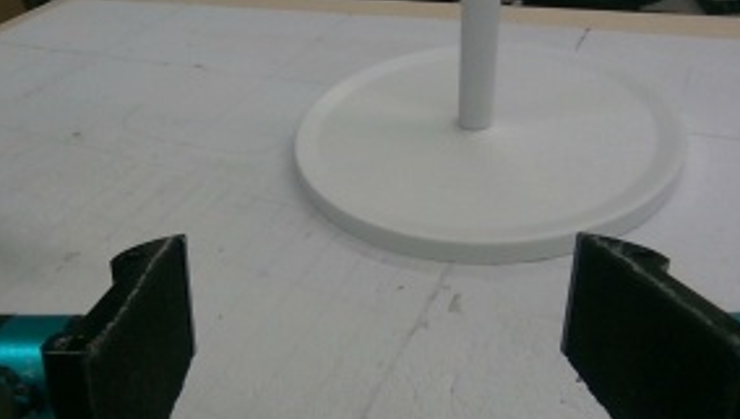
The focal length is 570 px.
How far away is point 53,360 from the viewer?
0.057 m

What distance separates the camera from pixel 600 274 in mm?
98

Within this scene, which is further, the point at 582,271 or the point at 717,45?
the point at 717,45

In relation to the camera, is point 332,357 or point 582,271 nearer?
point 582,271

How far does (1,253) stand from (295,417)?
0.673ft

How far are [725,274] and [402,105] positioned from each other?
192 millimetres

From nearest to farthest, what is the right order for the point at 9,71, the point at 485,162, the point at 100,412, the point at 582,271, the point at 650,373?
the point at 100,412 < the point at 650,373 < the point at 582,271 < the point at 485,162 < the point at 9,71

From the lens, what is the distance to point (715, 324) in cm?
7.3

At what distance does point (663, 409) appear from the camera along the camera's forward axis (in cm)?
8.1

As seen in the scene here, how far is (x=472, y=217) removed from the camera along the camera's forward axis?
0.871ft

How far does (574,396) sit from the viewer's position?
20.0 cm

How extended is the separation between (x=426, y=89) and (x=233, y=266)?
17.5 centimetres

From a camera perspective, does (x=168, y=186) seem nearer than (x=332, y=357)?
No

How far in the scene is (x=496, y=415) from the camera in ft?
0.645

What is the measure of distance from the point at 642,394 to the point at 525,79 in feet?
1.002

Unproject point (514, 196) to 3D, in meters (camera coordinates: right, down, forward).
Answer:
(0.068, -0.006, 0.275)

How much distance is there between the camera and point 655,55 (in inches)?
15.69

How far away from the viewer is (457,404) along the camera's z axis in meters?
0.200

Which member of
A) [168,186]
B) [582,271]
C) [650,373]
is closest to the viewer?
[650,373]

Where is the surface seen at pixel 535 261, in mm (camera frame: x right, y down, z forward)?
(72, 23, 255)

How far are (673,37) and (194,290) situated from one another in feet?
1.201

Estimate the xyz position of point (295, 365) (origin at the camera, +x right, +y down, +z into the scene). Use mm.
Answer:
(-29, 62, 219)

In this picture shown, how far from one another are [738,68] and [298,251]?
29.8 centimetres
